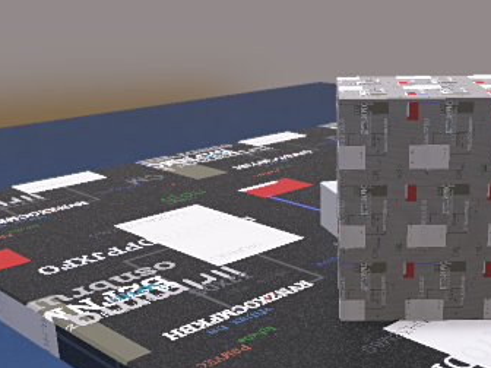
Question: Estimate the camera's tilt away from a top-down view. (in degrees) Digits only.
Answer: 75

